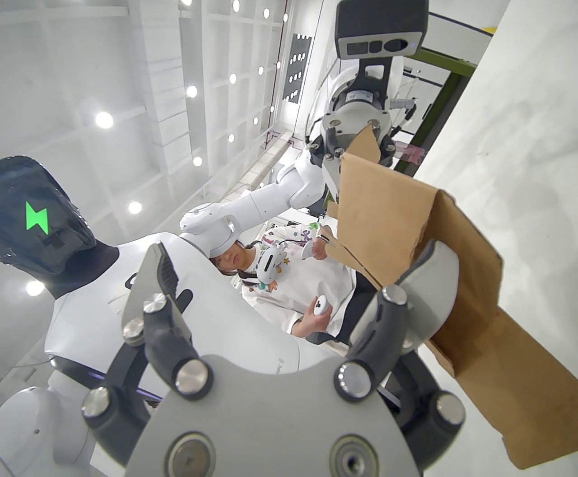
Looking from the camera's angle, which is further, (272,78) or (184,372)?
(272,78)

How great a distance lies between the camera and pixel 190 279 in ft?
1.26

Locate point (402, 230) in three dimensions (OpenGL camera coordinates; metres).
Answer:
(0.065, -0.003, -0.116)

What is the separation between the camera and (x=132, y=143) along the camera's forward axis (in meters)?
3.91

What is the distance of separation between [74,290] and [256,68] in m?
6.65

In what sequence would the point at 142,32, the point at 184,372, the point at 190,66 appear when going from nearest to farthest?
the point at 184,372 < the point at 142,32 < the point at 190,66

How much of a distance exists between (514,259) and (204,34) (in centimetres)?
554.6

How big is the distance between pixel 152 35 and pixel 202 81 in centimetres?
115.7

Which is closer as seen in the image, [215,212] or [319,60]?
[215,212]

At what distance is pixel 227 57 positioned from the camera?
14.999 feet

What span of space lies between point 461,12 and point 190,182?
541.8 centimetres

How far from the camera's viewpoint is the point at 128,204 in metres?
4.21

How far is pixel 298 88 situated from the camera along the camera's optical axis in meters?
6.04

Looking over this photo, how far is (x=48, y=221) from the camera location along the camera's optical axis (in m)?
0.34

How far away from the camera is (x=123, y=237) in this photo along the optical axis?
4.34 m

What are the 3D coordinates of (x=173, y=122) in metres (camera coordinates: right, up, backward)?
(-2.280, 2.107, -4.372)

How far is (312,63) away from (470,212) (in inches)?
261.41

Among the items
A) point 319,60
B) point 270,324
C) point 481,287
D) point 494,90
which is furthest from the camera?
point 319,60

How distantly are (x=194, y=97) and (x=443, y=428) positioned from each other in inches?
221.60

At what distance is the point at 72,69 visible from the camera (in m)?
2.74

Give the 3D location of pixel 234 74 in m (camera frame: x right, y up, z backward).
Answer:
(-1.164, 3.511, -4.955)

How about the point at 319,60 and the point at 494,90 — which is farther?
the point at 319,60

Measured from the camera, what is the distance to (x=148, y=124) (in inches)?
160.43
